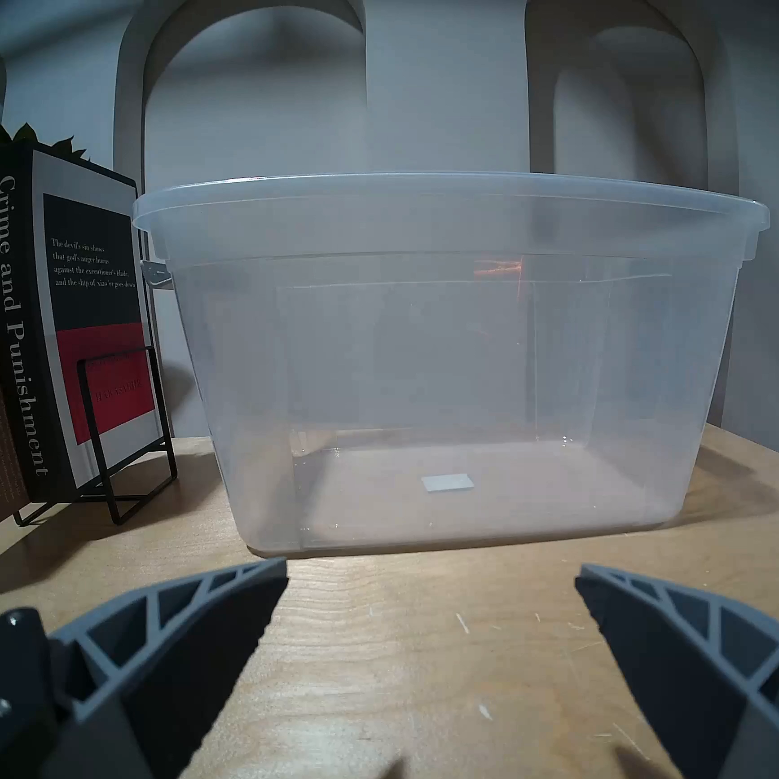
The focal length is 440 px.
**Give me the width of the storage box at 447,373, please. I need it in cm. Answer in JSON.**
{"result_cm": 22.5}

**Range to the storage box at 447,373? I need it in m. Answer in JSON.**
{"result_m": 0.254}

